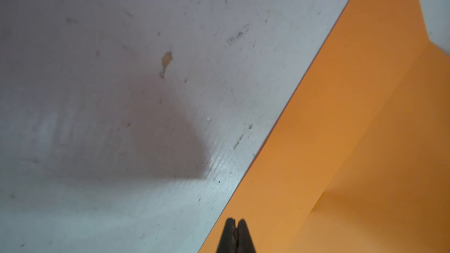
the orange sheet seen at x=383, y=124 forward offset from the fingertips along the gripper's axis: 84 millimeters
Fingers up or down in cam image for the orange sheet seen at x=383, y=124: Up
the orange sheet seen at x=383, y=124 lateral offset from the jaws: 135 millimeters right
